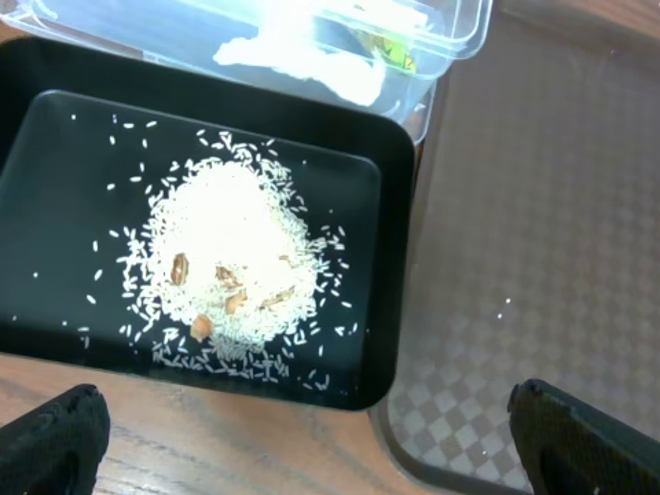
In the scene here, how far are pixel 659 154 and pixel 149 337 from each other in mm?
430

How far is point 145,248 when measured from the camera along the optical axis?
0.279 metres

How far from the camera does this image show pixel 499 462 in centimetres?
28.7

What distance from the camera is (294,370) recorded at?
0.913ft

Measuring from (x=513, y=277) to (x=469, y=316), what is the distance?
48mm

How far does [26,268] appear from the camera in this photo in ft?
0.860

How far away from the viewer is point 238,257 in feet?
0.935

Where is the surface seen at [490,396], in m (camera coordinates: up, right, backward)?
(-0.098, 0.105, -0.298)

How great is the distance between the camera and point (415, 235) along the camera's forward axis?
322mm

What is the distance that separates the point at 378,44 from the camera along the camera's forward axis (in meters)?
0.259

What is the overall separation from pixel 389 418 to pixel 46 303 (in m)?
0.222

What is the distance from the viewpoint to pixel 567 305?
33.0cm

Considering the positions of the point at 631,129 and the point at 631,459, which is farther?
the point at 631,129

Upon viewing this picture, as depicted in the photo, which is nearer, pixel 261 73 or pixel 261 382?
pixel 261 382

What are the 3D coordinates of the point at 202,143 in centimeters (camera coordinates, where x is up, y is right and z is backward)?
(7.3, -9.0, -30.9)

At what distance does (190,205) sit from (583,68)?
361 mm

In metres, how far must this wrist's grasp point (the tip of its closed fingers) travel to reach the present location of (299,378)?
0.189

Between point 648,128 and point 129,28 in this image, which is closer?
point 129,28

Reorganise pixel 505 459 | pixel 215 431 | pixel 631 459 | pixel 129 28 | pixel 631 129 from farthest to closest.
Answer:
pixel 631 129 > pixel 129 28 > pixel 505 459 > pixel 215 431 > pixel 631 459

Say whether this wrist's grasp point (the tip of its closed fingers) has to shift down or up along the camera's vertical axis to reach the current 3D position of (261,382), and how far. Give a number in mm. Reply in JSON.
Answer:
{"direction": "down", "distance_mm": 49}

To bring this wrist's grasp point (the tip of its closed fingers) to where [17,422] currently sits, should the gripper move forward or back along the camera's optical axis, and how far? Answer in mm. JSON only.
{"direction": "back", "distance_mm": 24}

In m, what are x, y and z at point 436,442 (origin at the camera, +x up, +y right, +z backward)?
(-0.122, 0.066, -0.283)

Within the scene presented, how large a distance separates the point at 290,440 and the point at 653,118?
0.405m

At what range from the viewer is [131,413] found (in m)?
0.254

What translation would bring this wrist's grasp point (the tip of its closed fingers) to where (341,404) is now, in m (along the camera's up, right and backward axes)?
(-0.062, 0.013, -0.176)

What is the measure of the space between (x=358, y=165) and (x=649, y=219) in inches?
9.50

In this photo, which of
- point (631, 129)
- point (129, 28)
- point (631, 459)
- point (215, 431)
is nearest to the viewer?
point (631, 459)
